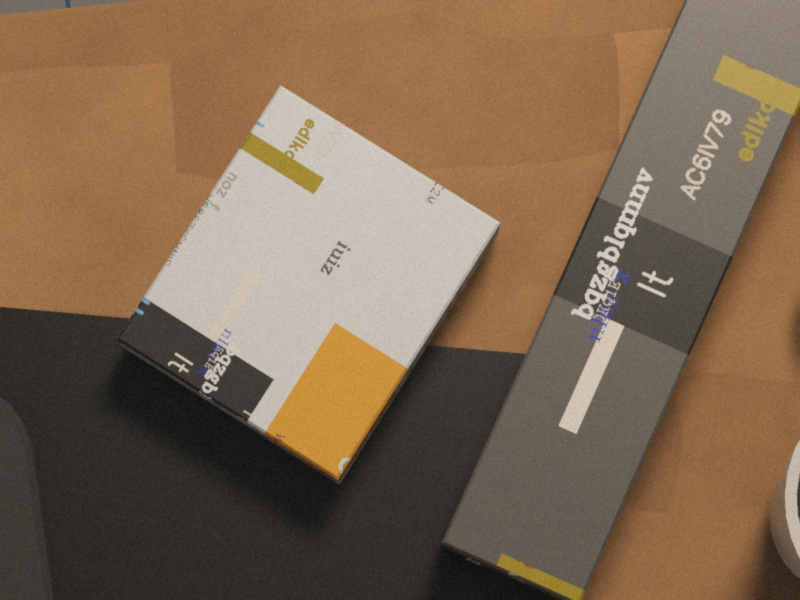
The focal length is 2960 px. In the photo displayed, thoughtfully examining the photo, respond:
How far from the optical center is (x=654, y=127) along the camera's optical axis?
84.0 centimetres

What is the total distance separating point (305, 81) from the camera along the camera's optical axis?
2.898 feet

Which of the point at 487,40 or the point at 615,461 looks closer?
the point at 615,461

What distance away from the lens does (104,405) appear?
2.857ft

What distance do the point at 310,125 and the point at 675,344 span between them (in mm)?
122

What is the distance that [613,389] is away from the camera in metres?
0.832

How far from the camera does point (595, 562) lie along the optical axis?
82.7cm

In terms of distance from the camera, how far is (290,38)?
885 mm

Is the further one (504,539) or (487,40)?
(487,40)

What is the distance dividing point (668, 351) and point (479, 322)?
0.221 ft

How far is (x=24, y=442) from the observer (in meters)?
0.860

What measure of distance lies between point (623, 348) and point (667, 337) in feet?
0.042

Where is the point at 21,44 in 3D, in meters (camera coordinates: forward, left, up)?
(0.885, 0.113, 0.076)

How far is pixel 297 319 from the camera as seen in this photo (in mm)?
846

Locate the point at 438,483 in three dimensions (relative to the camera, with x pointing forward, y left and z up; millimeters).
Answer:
(868, -11, -54)

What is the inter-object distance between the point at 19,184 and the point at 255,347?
0.306 feet

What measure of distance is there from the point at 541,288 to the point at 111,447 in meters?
0.135

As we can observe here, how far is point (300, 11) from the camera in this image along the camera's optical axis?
886 millimetres

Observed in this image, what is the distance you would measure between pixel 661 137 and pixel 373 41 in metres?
0.099

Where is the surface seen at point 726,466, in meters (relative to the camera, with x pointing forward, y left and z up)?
(0.870, -0.096, -0.049)
